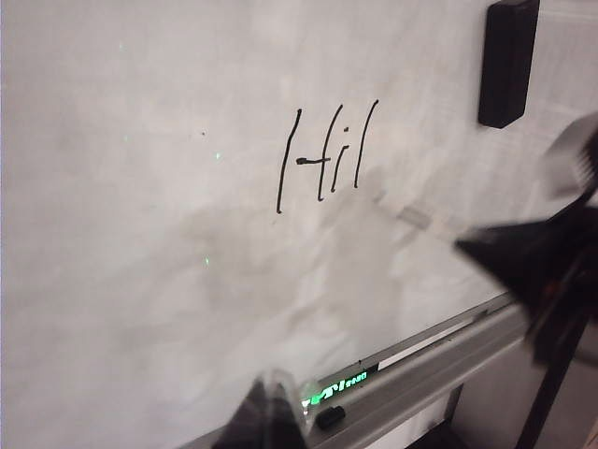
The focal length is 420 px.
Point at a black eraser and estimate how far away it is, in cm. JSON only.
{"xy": [508, 60], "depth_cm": 41.5}
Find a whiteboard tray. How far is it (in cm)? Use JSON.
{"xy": [448, 361], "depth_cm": 61.4}
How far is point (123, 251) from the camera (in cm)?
28.2
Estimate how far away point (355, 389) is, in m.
0.531
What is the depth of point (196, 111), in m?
0.273
